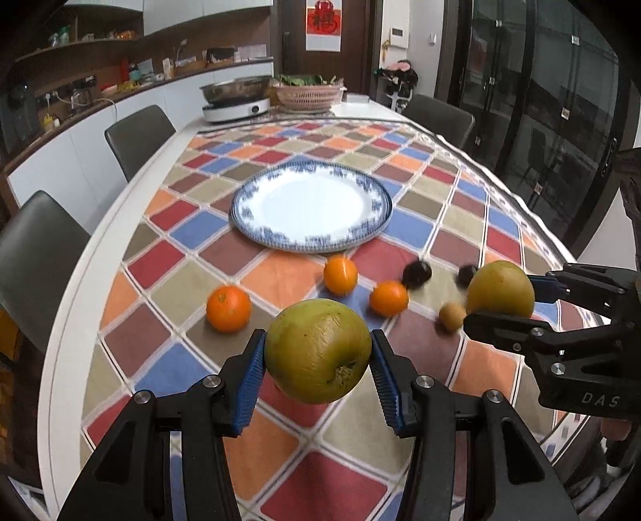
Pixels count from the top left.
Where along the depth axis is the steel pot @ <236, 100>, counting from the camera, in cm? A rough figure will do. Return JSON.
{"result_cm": 65}

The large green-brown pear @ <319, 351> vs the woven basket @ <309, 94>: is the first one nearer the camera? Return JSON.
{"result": true}

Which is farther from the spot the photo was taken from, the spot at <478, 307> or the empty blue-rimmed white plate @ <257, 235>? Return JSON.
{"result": "empty blue-rimmed white plate @ <257, 235>"}

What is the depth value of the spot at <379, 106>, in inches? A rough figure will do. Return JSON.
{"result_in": 37}

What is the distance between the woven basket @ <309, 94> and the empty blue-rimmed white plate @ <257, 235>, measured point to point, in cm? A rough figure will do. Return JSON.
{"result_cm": 65}

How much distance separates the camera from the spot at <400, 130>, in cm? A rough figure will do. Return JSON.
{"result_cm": 64}

